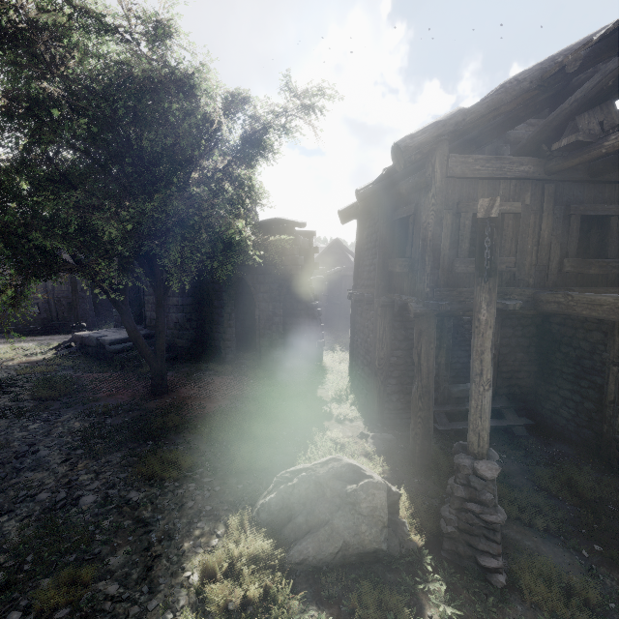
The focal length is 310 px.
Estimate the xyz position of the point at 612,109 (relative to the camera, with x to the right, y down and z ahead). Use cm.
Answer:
(507, -334, 517)

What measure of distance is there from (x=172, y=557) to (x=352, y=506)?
8.68ft

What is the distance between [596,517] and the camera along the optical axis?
18.5ft

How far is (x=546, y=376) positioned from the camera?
8.95 meters

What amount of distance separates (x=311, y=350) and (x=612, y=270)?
12.3m

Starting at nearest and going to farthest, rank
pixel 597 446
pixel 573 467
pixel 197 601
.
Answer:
pixel 197 601
pixel 573 467
pixel 597 446

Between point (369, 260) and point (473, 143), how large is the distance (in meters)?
4.11

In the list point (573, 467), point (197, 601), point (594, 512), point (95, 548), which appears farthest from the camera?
point (573, 467)

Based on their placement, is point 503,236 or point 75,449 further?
point 75,449

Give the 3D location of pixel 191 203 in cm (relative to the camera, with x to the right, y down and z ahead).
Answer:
(-294, -263, 769)

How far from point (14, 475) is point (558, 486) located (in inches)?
419

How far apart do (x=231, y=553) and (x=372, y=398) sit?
5503mm

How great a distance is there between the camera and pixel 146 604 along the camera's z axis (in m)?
3.75

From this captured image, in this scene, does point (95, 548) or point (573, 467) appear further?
point (573, 467)

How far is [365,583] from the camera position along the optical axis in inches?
160

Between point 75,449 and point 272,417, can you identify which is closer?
point 75,449

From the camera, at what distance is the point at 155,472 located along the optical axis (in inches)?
243

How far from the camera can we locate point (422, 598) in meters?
4.09

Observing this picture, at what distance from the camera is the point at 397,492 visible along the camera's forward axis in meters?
4.89

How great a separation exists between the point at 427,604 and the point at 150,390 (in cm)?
979

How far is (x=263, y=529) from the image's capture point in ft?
15.1

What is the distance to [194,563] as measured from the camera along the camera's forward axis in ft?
14.1

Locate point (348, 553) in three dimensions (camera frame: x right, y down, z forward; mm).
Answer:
(551, 3437, 4355)
